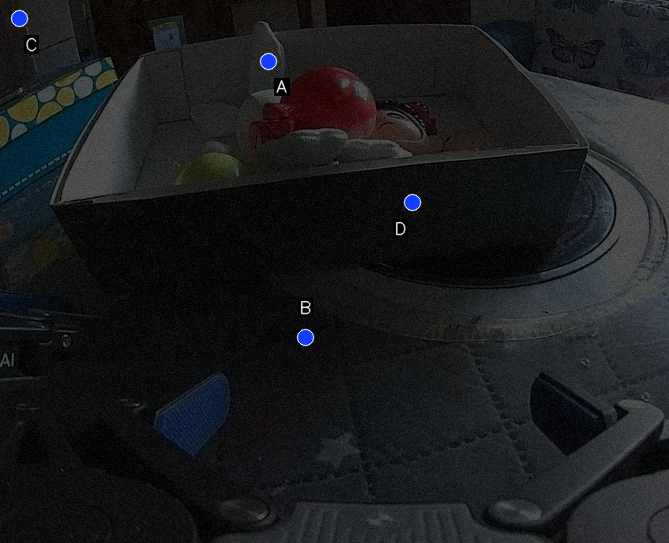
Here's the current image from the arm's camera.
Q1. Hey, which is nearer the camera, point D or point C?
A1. Point D.

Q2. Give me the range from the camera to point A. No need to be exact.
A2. Approximately 0.32 m.

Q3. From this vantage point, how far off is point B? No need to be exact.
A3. Approximately 0.22 m.

